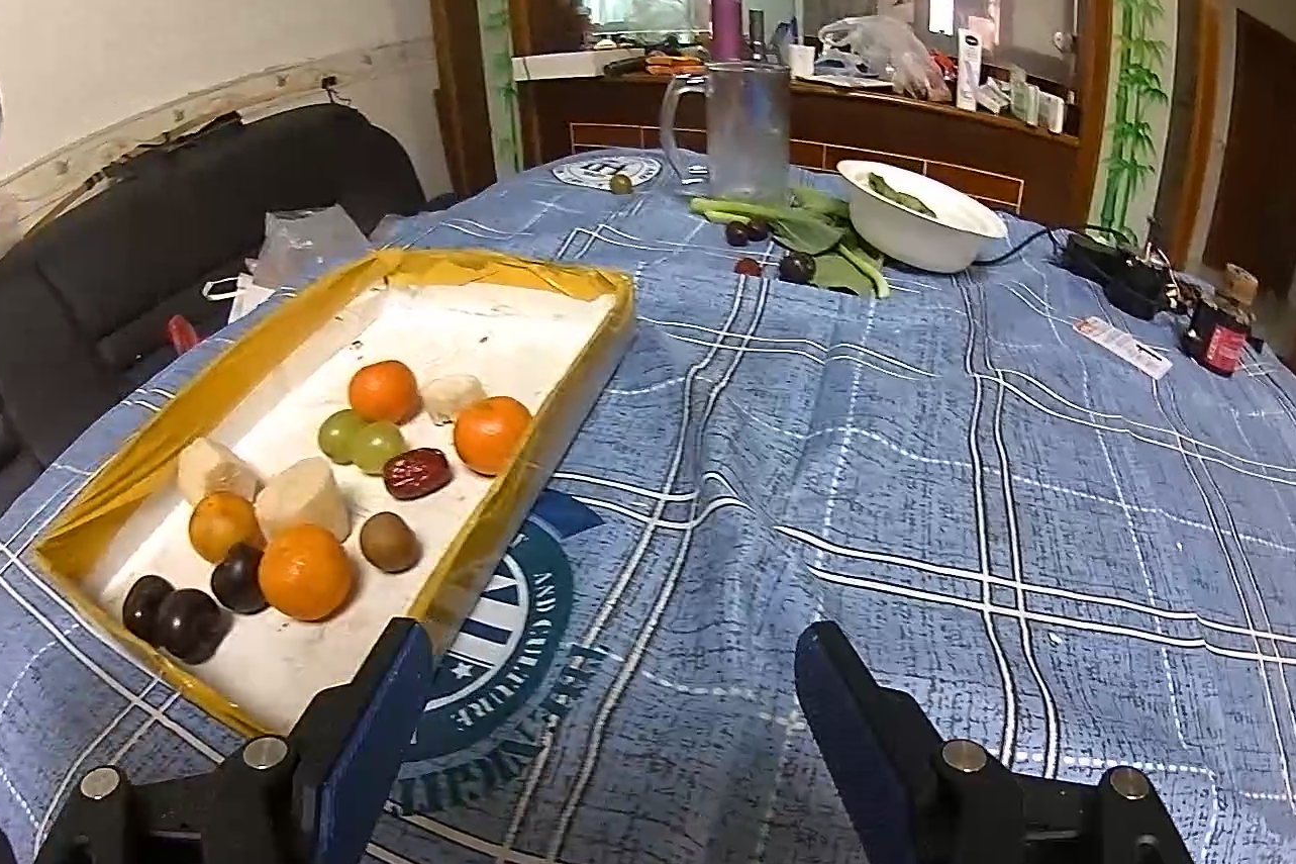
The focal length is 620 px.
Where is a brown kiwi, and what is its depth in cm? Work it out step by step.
Pixel: (389, 542)
Edges: (366, 521), (413, 568)
Size in the image = √((413 − 366)² + (568 − 521)²) = 66 px
Physical size ≈ 2.5 cm
Distance from the camera = focal length × physical size ÷ size in the image = 620 × 2.5 ÷ 66 = 23.5 cm
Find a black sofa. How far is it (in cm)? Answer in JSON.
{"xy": [146, 252], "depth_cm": 80.9}
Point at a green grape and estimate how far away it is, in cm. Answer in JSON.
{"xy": [378, 448], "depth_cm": 26.3}
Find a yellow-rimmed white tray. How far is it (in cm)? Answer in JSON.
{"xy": [520, 277], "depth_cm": 36.3}
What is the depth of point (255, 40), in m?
1.01
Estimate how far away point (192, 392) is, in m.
0.26
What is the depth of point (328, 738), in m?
0.07
